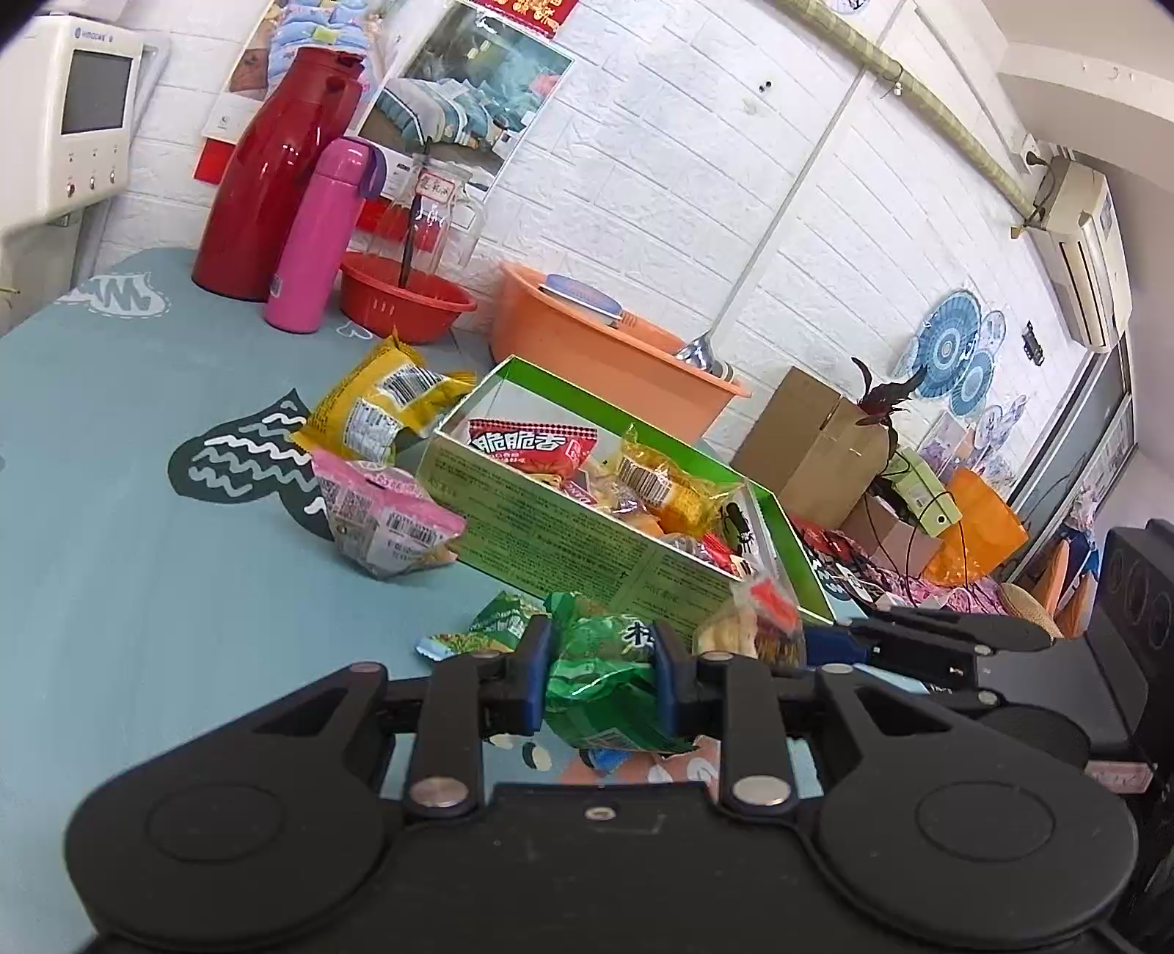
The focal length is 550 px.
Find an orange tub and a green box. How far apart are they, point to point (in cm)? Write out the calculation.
Orange tub: at (629, 365), depth: about 56.8 cm
Green box: at (527, 534), depth: about 30.0 cm
Offset across the image: about 17.7 cm
Depth offset = 56.8 - 30.0 = 26.8 cm
Total distance = sqrt(offset across the image^2 + depth offset^2) = sqrt(17.7^2 + 26.8^2) = 32.1 cm
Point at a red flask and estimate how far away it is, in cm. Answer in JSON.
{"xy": [307, 111], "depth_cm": 39.0}
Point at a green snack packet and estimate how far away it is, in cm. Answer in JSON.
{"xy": [601, 690], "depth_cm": 13.0}
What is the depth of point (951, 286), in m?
1.02
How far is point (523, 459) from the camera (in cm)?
33.9
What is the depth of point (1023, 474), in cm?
175.5
